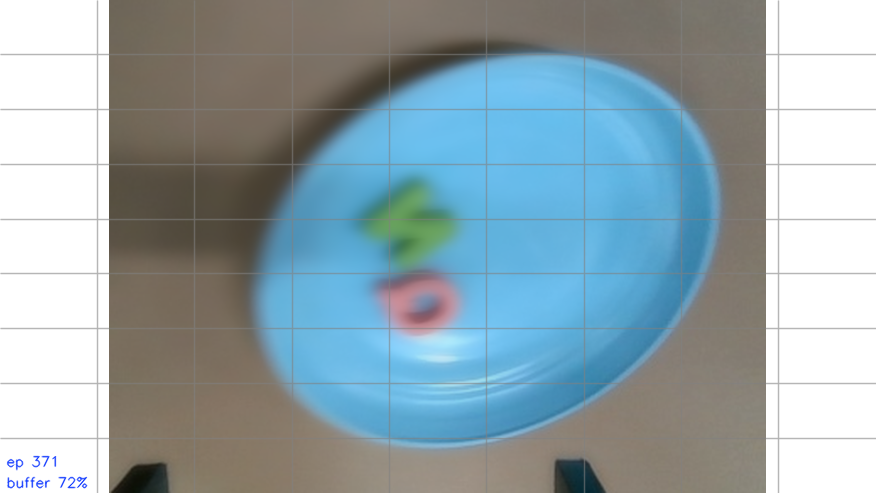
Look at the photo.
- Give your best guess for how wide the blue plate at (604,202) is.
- 195 mm
